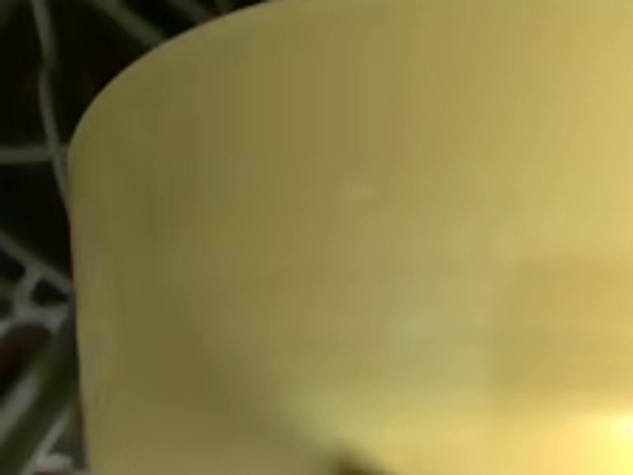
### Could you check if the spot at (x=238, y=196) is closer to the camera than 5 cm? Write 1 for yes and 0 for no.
0

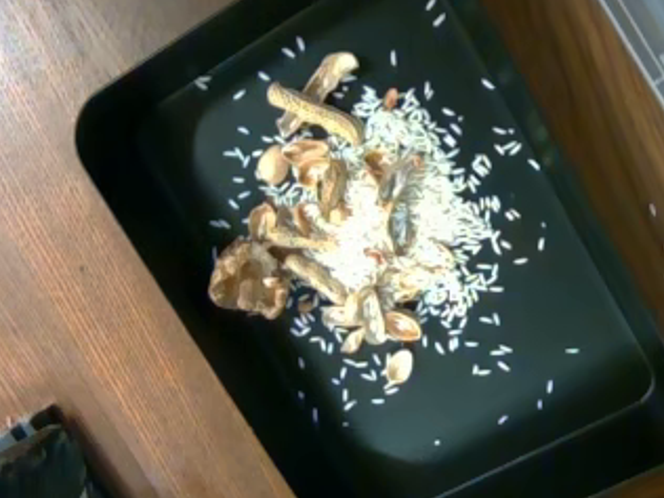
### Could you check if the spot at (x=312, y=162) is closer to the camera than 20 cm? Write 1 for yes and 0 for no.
0

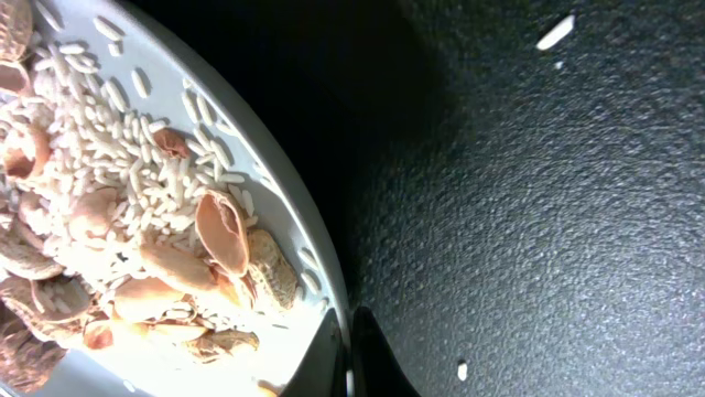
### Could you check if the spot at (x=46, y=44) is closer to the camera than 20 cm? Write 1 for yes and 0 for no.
1

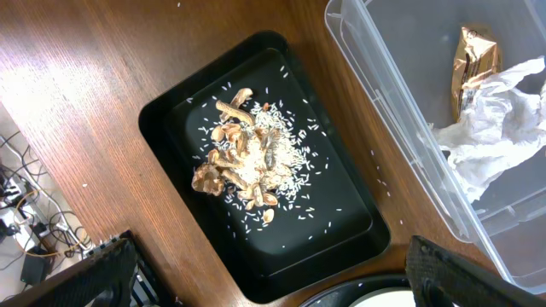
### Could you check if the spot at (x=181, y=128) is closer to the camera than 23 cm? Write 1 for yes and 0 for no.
0

